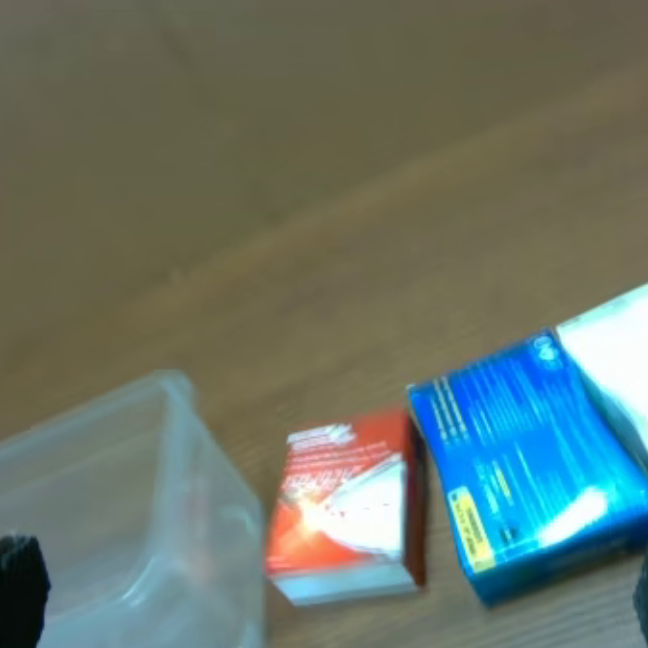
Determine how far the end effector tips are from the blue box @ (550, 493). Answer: 0.186 metres
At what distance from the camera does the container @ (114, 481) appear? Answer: 0.373 metres
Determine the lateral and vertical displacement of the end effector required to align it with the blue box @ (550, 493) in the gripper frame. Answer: right 0.089 metres, down 0.091 metres
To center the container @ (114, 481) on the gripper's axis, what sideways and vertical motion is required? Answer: left 0.132 metres, down 0.159 metres
